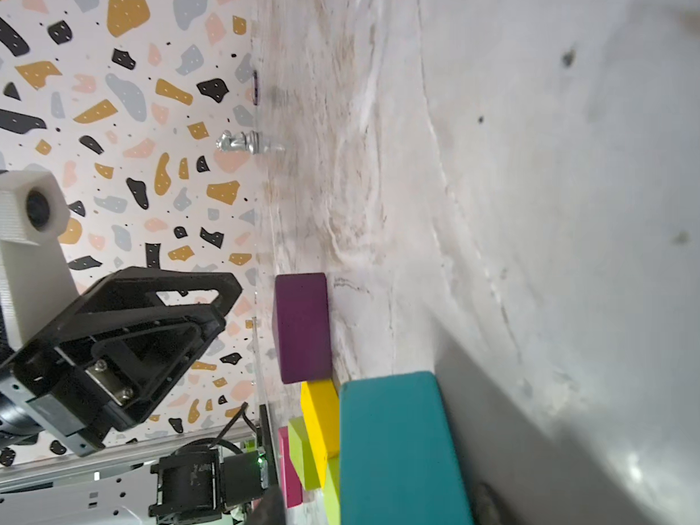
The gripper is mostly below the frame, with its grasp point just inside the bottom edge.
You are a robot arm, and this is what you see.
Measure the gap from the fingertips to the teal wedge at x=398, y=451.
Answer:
1.3 centimetres.
